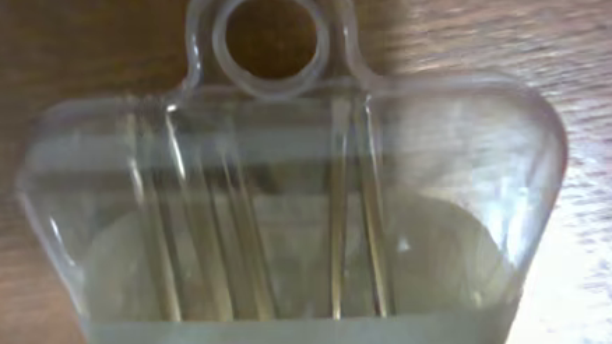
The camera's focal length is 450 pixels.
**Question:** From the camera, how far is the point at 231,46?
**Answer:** 3.2 inches

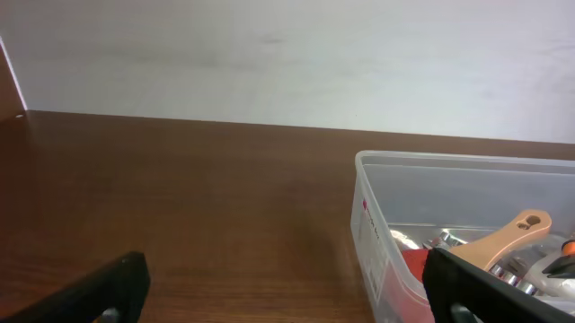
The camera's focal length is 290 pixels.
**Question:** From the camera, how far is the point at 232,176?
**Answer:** 17.9 inches

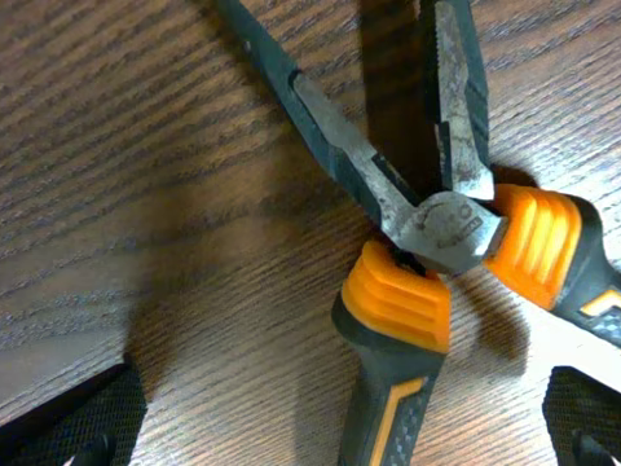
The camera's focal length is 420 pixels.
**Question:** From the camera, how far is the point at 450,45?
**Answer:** 2.4 inches

